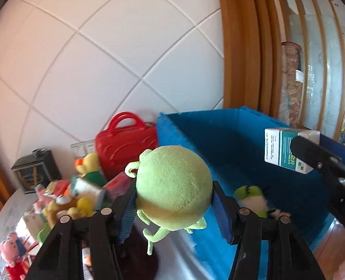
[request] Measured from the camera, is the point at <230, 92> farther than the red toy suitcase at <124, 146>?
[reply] yes
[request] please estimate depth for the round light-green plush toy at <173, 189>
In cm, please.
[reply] About 8.7 cm from the camera.
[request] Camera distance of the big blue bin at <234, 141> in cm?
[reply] 67.1 cm, roughly.
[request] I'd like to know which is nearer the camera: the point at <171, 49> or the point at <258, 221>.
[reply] The point at <258, 221> is nearer.
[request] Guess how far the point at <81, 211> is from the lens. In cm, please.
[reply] 32.3 cm.
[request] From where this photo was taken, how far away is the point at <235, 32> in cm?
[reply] About 56.9 cm from the camera.
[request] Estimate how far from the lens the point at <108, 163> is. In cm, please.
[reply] It's 55.0 cm away.
